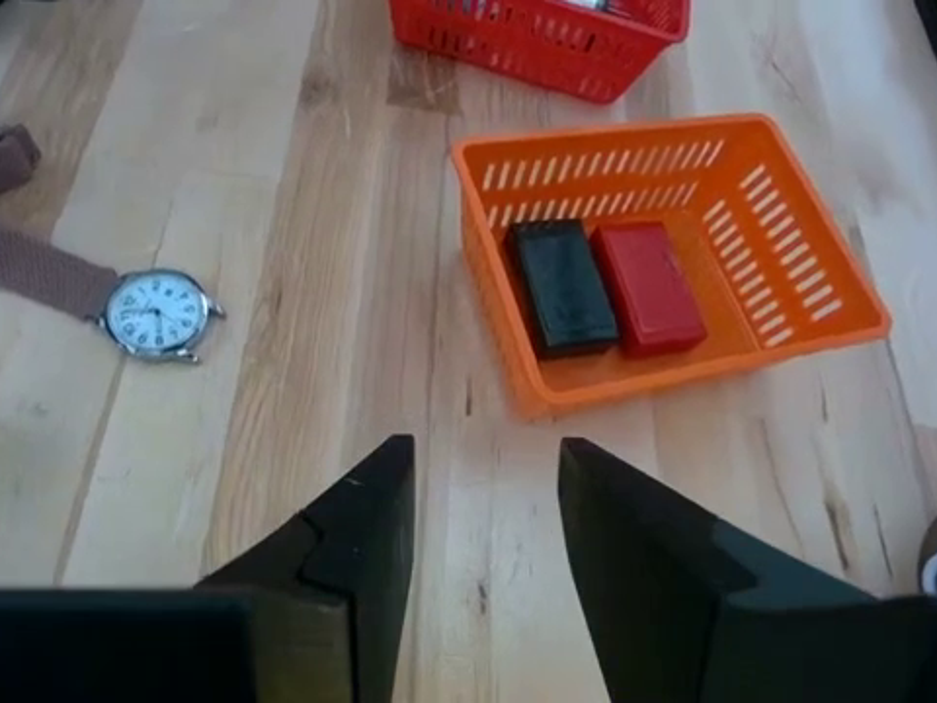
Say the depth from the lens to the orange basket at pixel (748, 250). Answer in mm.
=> Around 298 millimeters.
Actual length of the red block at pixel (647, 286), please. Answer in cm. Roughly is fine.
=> Around 6 centimeters.
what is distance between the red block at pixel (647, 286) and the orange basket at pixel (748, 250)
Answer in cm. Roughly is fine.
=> Around 6 centimeters.
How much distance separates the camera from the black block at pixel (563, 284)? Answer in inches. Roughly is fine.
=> Around 11 inches.
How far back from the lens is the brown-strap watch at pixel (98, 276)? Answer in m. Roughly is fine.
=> Around 0.26 meters.
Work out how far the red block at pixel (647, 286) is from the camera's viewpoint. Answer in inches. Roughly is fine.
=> Around 11 inches.
